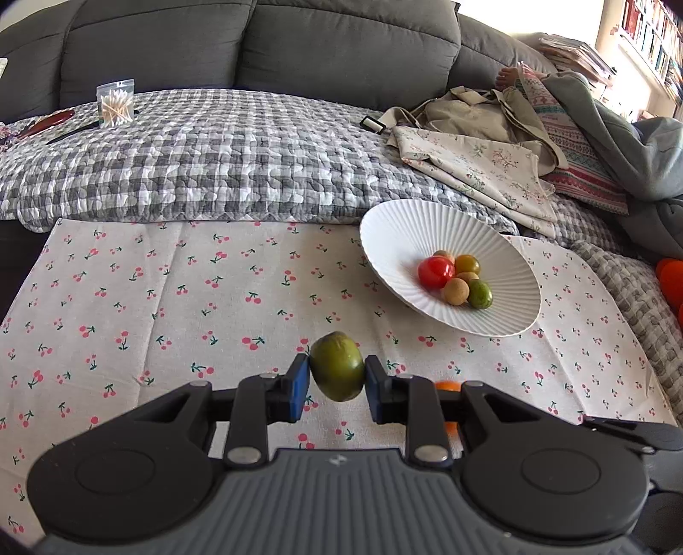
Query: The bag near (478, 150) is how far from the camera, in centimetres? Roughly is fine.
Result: The depth is 55 centimetres.
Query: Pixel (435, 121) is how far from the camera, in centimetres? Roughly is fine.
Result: The depth is 63 centimetres.
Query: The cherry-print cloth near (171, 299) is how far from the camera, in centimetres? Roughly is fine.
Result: The depth is 26 centimetres.
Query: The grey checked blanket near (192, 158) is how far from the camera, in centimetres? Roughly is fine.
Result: The depth is 34 centimetres.
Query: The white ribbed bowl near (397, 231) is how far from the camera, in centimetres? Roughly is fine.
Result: The depth is 36 centimetres.
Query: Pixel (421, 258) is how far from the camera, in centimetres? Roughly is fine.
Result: The depth is 36 centimetres.
